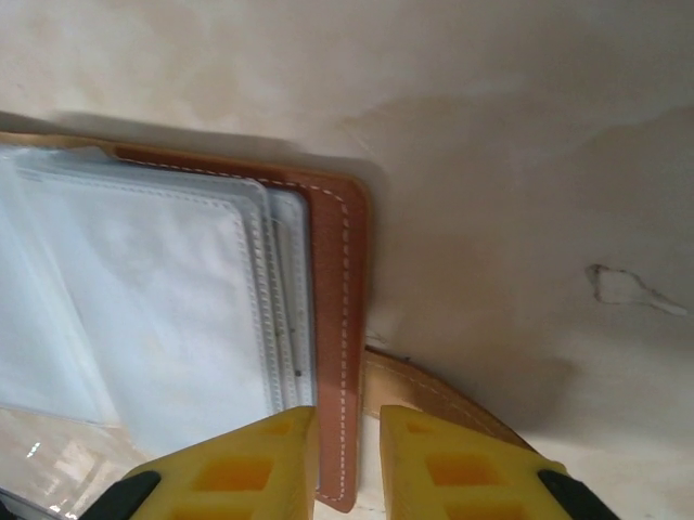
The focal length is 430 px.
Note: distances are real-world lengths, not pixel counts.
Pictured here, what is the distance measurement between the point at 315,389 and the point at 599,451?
0.063 meters

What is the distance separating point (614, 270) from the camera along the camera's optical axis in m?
0.070

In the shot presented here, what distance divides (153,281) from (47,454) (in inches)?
7.26

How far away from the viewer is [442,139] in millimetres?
70

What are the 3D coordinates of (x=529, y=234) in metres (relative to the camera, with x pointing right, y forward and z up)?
(0.031, 0.072, 0.005)

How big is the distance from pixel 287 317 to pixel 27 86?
7.9 cm

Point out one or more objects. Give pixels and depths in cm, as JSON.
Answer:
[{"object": "card holder", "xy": [336, 270], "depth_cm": 8.4}]

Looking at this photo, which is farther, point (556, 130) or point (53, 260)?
point (53, 260)

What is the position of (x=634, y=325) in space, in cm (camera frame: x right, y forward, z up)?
(5.0, 7.4, -1.1)

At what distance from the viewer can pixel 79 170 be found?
88 millimetres

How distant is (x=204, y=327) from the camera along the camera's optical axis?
0.098 meters

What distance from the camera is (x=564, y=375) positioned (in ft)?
0.275

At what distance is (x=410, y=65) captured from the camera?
0.216ft

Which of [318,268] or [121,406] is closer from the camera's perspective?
[318,268]

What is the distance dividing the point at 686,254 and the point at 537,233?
22mm

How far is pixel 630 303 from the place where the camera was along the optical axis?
0.236ft

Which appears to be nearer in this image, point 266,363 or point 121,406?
point 266,363

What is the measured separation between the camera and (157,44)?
7.9 cm
